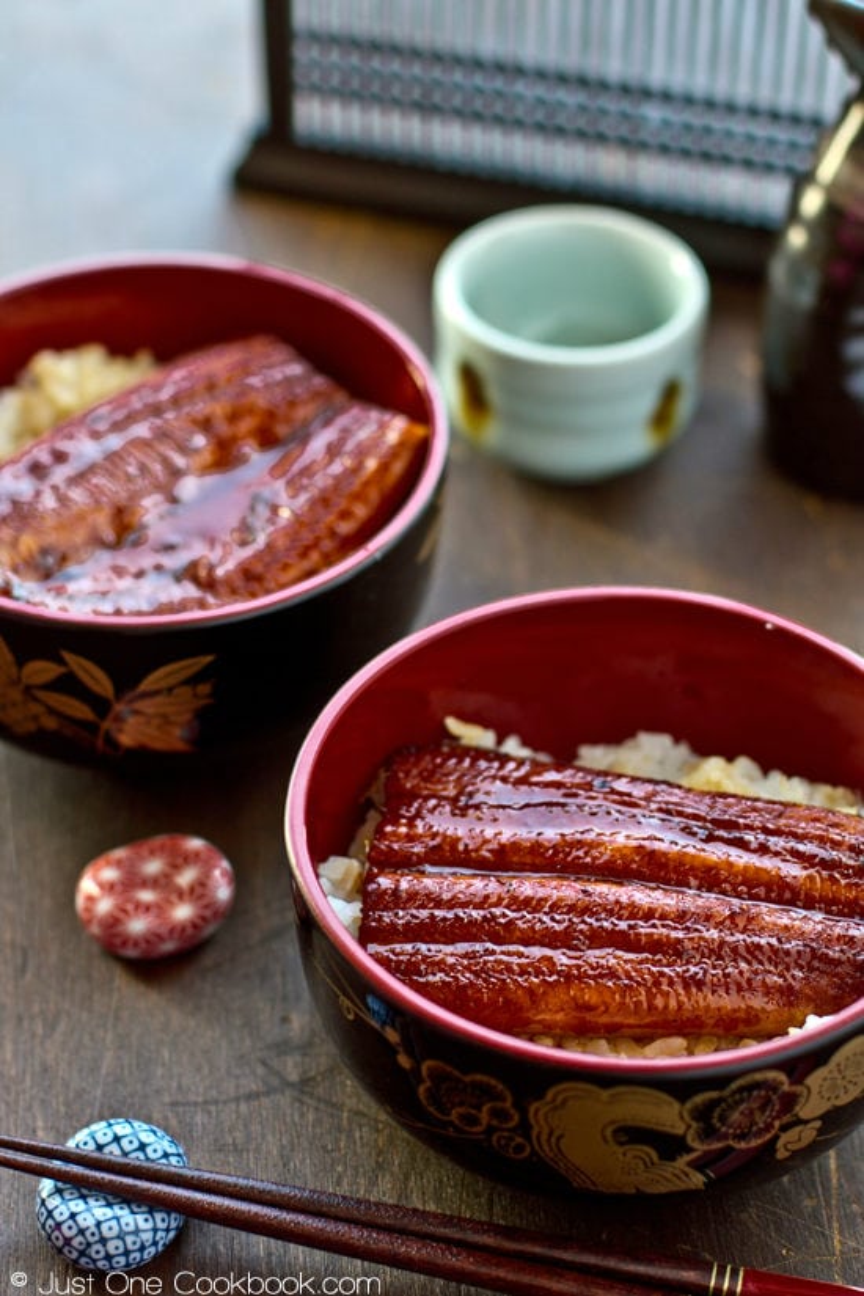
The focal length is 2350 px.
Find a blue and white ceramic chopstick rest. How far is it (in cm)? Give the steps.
Position in the image: (106, 1213)
Edge pixels: (82, 1266), (145, 1123)
Size in pixels = √((145 - 82)² + (1266 - 1123)²) = 156 px
Physical size ≈ 3.0 cm
Depth = focal length × physical size / size in pixels = 2350 × 3.0 / 156 = 45.2 cm
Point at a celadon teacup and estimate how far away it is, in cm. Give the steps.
Position in the image: (571, 338)
Edge pixels: (445, 250), (687, 420)
Size in pixels = √((687 - 445)² + (420 - 250)²) = 296 px
Physical size ≈ 8.0 cm
Depth = focal length × physical size / size in pixels = 2350 × 8.0 / 296 = 63.5 cm
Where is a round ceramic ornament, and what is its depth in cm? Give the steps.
Position in the image: (156, 896)
Edge pixels: (77, 913), (233, 877)
Size in pixels = √((233 - 77)² + (913 - 877)²) = 160 px
Physical size ≈ 3.5 cm
Depth = focal length × physical size / size in pixels = 2350 × 3.5 / 160 = 51.4 cm
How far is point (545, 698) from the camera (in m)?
0.522
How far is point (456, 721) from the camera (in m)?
0.514
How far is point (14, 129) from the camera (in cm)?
77.4
